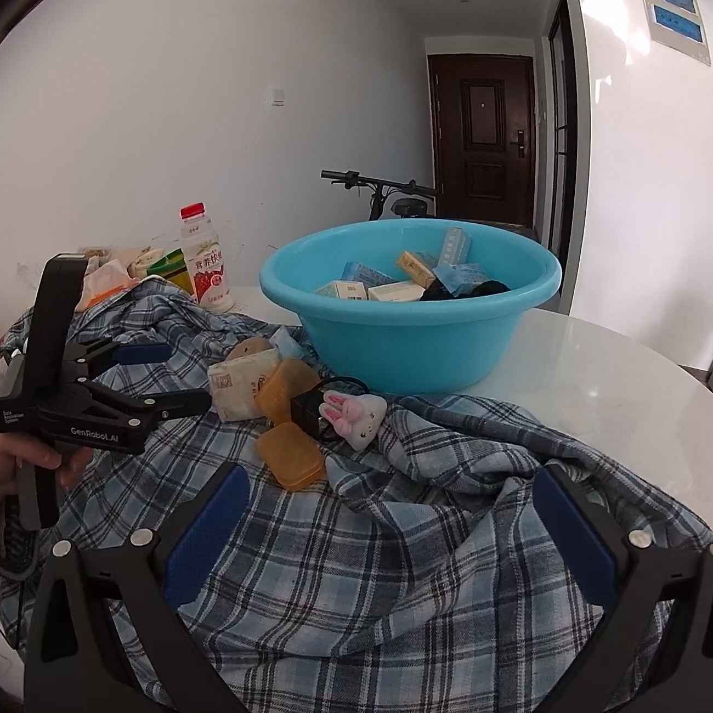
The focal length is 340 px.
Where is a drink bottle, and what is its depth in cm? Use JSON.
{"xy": [206, 264], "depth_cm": 46.7}
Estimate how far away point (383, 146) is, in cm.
212.3
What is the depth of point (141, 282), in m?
0.408
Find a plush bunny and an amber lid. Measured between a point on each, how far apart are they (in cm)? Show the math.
Plush bunny: pixel (357, 414), depth ≈ 25.1 cm
Amber lid: pixel (291, 458), depth ≈ 25.3 cm
Offset in the image plane ≈ 6.5 cm
Depth offset = 25.3 - 25.1 = 0.2 cm
Distance = √(offset in the image plane² + depth offset²) = √(6.5² + 0.2²) = 6.5 cm
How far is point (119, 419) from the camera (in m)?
0.142
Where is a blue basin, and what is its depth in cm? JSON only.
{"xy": [406, 335], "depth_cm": 24.7}
